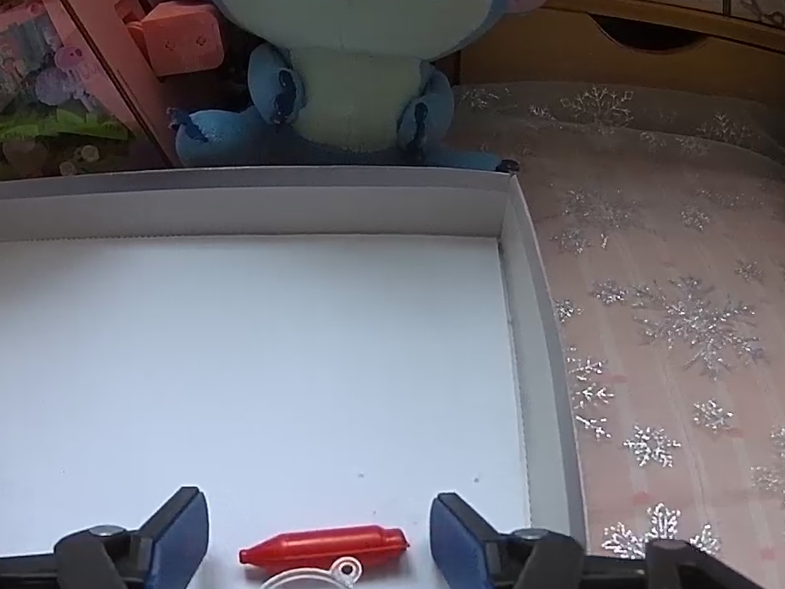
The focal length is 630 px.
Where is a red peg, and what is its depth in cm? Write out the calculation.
Position in the image: (372, 546)
Edges: (238, 554), (407, 544)
Size in pixels = sqrt((407 - 238)^2 + (554 - 544)^2) = 169 px
Actual size: about 4.7 cm
Distance from the camera = focal length * actual size / size in pixels = 630 * 4.7 / 169 = 17.5 cm
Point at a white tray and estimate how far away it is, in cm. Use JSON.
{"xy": [315, 348], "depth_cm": 23.3}
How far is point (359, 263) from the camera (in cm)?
26.3
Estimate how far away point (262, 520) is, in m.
0.184
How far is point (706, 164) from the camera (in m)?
0.309
